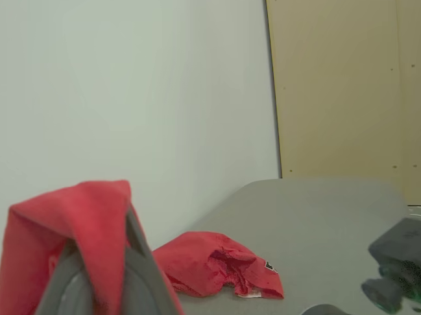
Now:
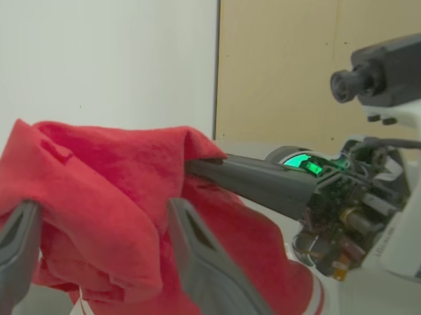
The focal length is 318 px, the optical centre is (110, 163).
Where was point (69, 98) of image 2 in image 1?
[132, 147]
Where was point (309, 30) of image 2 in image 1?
[369, 49]
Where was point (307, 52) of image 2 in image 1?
[371, 71]
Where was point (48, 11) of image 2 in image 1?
[109, 76]
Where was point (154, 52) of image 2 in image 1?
[207, 93]
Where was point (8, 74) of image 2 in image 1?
[80, 134]
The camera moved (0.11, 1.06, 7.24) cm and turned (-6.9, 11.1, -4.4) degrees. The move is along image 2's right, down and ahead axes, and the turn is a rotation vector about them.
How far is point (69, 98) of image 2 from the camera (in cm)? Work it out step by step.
Same point in image 1: (132, 147)
Lens distortion: small
With the camera's turn undone = (132, 147) rotated by (6.9, -11.1, 4.4) degrees = (73, 107)
Parallax in y = 107 − 98 = 9 px, too small to triangulate
Estimated depth ≈ 79.8 cm
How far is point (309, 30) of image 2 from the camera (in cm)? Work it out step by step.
Same point in image 1: (369, 49)
Lens distortion: too large to triangulate
Estimated depth ≈ 157.9 cm
